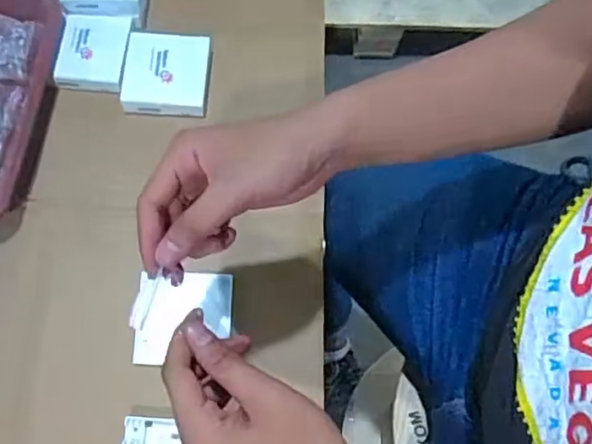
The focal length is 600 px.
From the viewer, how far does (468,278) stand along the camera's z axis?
0.541m

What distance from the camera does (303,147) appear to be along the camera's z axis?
0.375 meters

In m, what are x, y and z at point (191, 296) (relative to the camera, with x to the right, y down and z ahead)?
(-0.095, 0.068, 0.535)

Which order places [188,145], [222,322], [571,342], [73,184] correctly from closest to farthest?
[571,342], [188,145], [222,322], [73,184]

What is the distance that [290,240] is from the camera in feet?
1.911

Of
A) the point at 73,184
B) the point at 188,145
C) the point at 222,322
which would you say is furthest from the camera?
the point at 73,184

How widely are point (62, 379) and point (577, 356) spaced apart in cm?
47.6

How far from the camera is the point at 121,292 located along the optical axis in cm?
60.7

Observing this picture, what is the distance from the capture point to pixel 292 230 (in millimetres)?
586

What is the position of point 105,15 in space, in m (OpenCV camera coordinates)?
(-0.206, -0.222, 0.628)

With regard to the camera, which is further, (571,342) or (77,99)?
(77,99)

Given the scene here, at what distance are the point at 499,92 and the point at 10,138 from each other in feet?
1.508

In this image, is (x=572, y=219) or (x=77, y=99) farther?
(x=77, y=99)

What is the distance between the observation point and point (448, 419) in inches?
19.85

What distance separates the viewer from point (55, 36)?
0.619m

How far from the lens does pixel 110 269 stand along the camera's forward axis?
1.975 feet

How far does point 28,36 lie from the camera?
607 millimetres

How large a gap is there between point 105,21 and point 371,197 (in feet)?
1.105

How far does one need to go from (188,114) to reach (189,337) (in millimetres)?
313

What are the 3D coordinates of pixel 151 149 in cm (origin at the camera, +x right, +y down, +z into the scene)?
(-15.3, -7.6, 62.1)

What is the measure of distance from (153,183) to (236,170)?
5.4cm

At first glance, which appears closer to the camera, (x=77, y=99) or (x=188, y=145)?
(x=188, y=145)

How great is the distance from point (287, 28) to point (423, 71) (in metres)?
0.285
